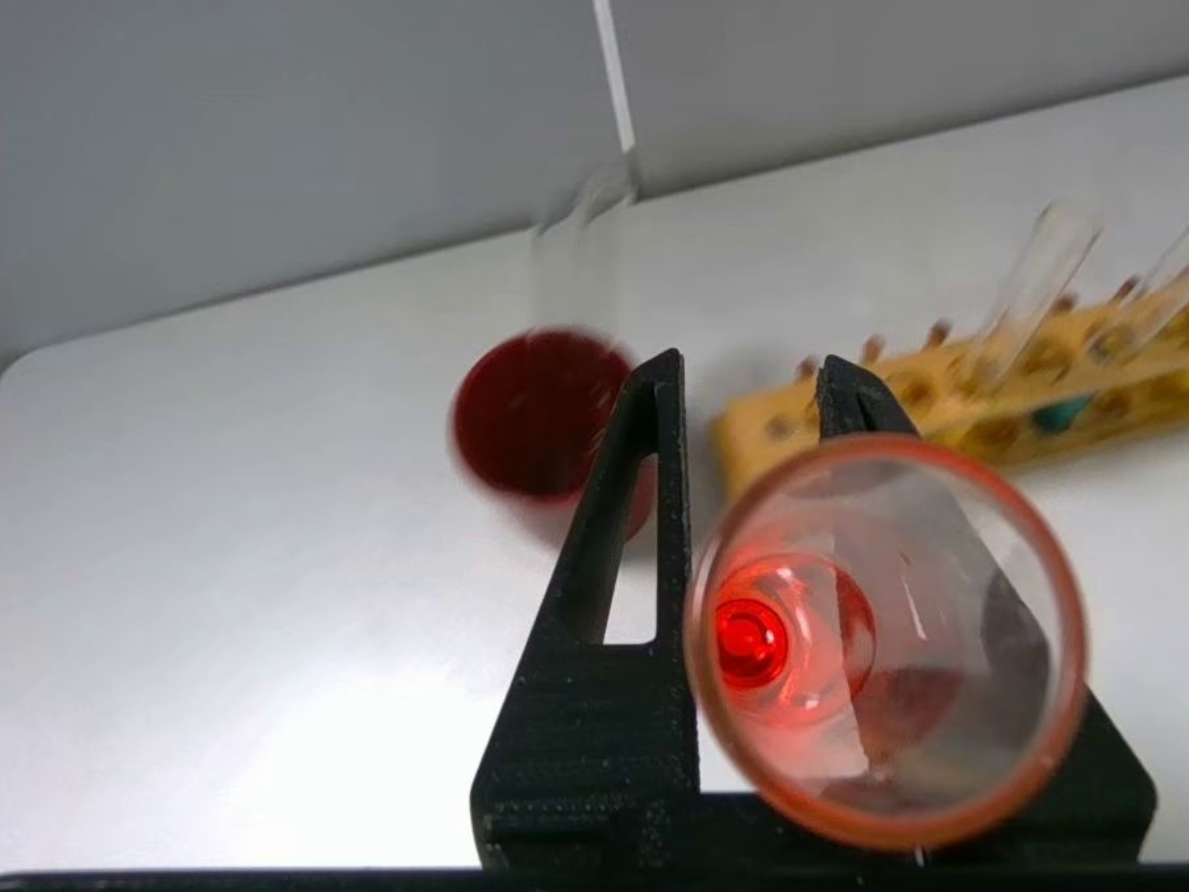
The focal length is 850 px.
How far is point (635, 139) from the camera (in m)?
0.473
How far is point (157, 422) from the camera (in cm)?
47.5
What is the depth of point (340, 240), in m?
0.486
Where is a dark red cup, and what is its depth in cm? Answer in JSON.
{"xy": [544, 382], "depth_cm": 38.4}
